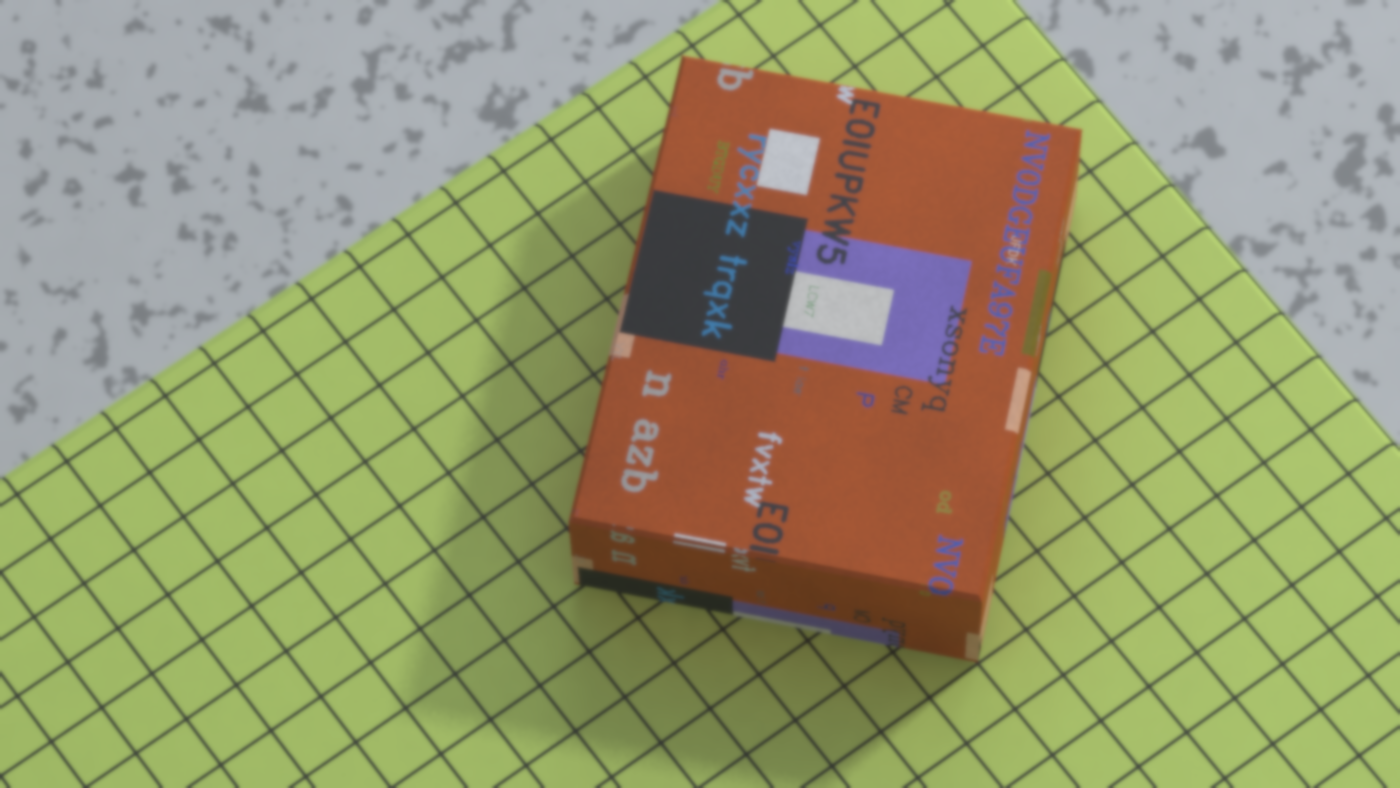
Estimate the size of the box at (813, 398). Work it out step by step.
Actual span ≈ 8.8 cm
Opposite edges: (767, 621), (878, 92)
Span in pixels = √((878 − 767)² + (621 − 92)²) = 541 px
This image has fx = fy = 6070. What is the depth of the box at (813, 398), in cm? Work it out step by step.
Depth = focal length × actual span / span in pixels = 6070 × 8.8 / 541 = 98.7 cm
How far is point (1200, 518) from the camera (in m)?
0.985
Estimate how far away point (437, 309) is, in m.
1.002
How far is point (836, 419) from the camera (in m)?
0.963
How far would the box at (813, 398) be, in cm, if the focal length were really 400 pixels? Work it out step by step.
Depth = focal length × actual span / span in pixels = 400 × 8.8 / 541 = 6.5 cm
